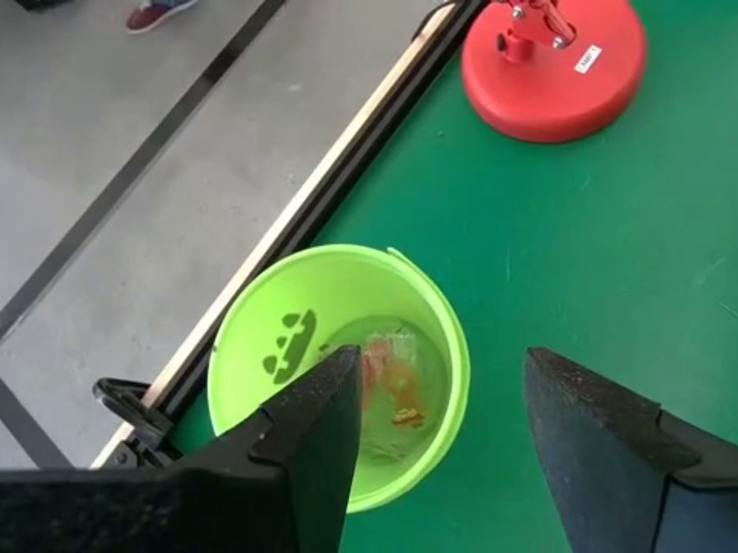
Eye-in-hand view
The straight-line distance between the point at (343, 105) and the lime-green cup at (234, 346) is 50 inches.
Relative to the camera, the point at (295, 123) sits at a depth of 59 inches.
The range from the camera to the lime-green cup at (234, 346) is 12 inches.
